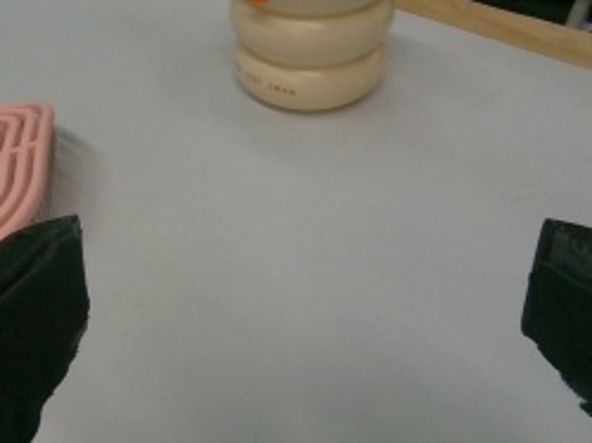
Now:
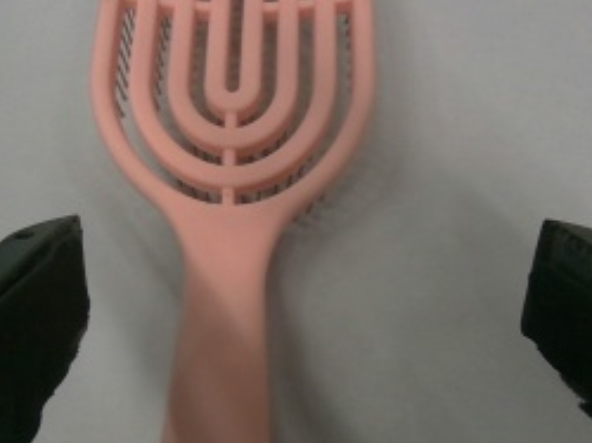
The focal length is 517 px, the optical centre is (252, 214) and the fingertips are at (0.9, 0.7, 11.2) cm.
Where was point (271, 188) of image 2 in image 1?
out of view
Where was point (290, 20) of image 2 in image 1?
[5, 157]
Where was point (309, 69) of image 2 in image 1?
[12, 176]
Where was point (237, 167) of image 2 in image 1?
out of view
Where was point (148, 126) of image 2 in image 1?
out of view
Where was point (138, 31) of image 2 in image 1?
out of view
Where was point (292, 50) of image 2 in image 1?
[5, 170]
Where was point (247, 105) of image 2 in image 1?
out of view
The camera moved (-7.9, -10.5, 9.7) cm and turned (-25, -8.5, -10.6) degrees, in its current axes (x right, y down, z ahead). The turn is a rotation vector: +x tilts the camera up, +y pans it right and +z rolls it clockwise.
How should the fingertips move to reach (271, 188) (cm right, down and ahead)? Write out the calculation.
Same point in image 1: out of view, so can't triangulate
Depth ≈ 13.2 cm
Right of the camera = (x - centre x) · depth / focal length = (271 - 252) · 13.2 / 517 = 0.5 cm
Down from the camera = (y - centre y) · depth / focal length = (188 - 214) · 13.2 / 517 = -0.7 cm
Offset = (right, down, depth) - fingertips = (0.5, -0.7, 13.2) - (0.9, 0.7, 11.2) = (-0.4, -1.4, 2.0) cm
Would closing now pinch that exact spot? no
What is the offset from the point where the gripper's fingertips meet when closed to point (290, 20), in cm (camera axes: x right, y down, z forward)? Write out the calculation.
Same point in image 1: (5, 157)
Lens distortion: small
With the camera's turn undone = (5, 157) rotated by (25, 8.5, 10.6) degrees = (98, -134)
Parallax in x = 98 - 290 = -192 px
Pixels from centre = 98 - 252 = -154 px
Depth = (focal length · move right - pixels from centre · move ahead) / parallax = (517 · (-7.9) - (-154) · 9.7) / (-192) = (-4084.3 - (-1493.8)) / (-192) = -2590.5 / (-192) = 13.5 cm
Right of the camera = (x - centre x) · depth / focal length = (290 - 252) · 13.5 / 517 = 1.0 cm
Down from the camera = (y - centre y) · depth / focal length = (20 - 214) · 13.5 / 517 = -5.1 cm
Offset = (right, down, depth) - fingertips = (1.0, -5.1, 13.5) - (0.9, 0.7, 11.2) = (0.1, -5.8, 2.3) cm
Would closing now pinch that exact spot? no
